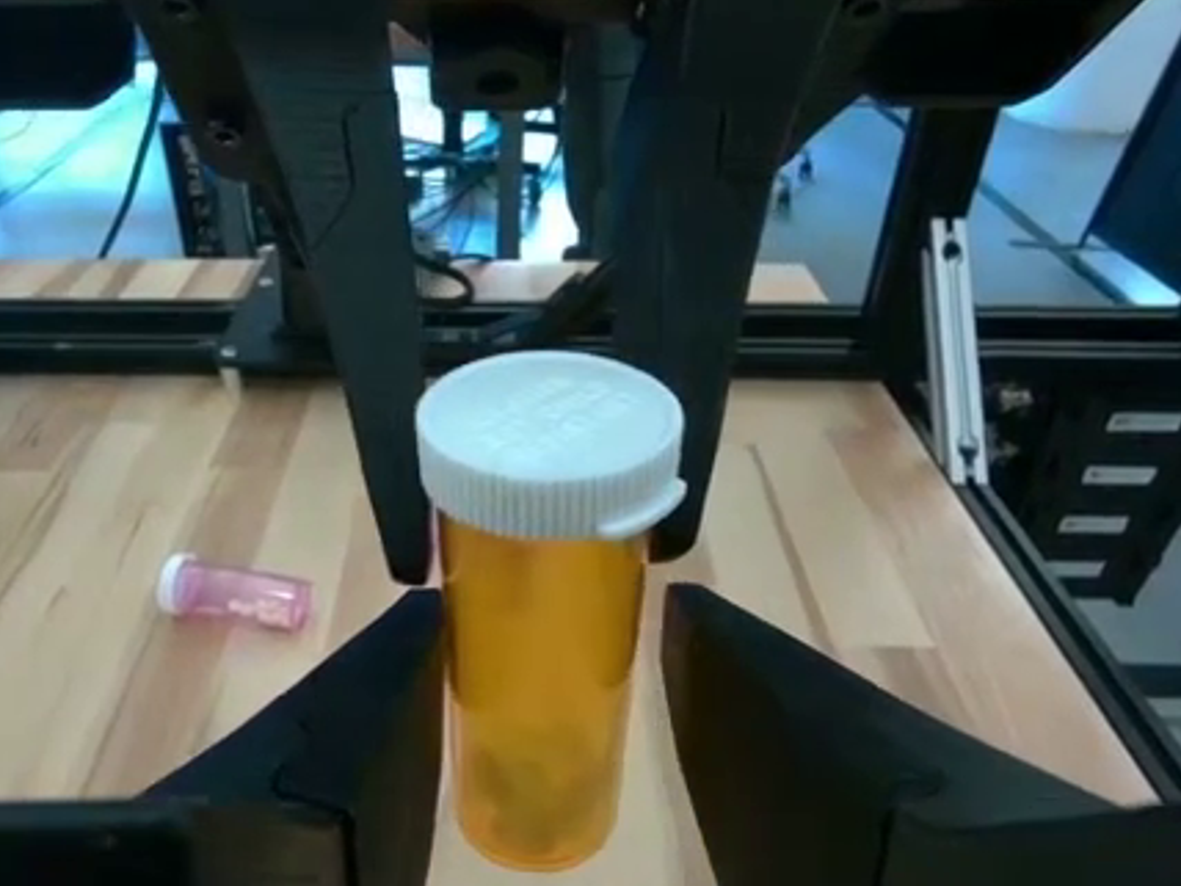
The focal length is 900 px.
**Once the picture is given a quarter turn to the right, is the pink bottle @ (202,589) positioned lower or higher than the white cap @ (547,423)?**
higher

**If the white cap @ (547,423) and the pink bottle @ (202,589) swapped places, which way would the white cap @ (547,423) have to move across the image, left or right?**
left

